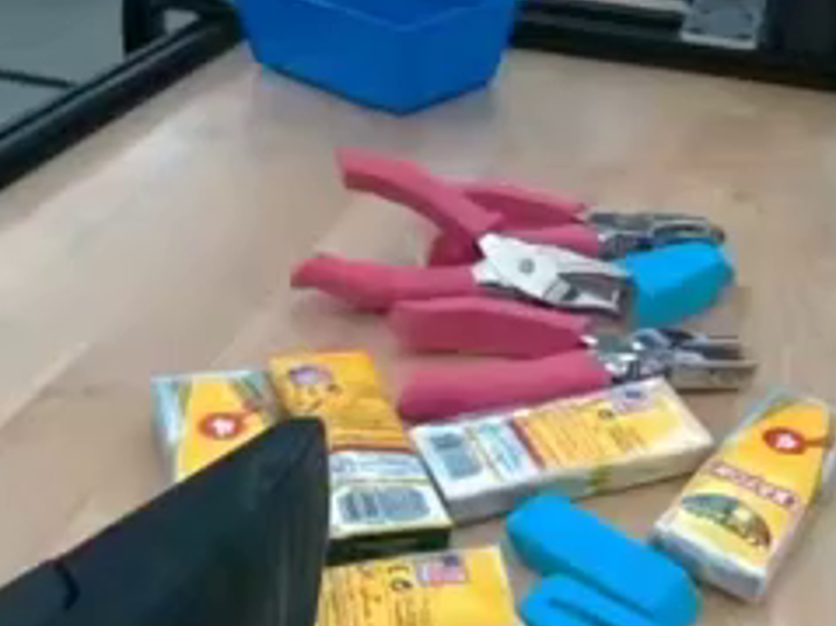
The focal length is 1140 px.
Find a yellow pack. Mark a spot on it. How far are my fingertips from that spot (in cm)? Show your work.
Where the fingertips would meet: at (600, 454), depth ~ 11.0 cm
Yellow pack: at (732, 526), depth ~ 32.3 cm
Ahead = object depth - fingertip depth = 32.3 - 11.0 = 21.3 cm
Right of the fingertips ~ 5.8 cm
Down from the fingertips ~ 5.8 cm
Straight-line distance = sqrt(ahead**2 + right**2 + down**2) = sqrt(21.3**2 + 5.8**2 + 5.8**2) = 22.8 cm
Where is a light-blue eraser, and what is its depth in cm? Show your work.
Location: (568, 543)
Opposite edges: (510, 515), (698, 609)
Size in pixels = sqrt((698 - 510)**2 + (609 - 515)**2) = 210 px
True size ~ 5.8 cm
Distance from the camera = focal length * true size / size in pixels = 1140 * 5.8 / 210 = 31.5 cm
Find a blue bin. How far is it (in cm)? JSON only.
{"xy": [372, 22], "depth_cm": 60.8}
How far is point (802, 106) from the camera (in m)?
0.68
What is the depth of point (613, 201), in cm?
55.2
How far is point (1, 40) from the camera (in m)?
3.20
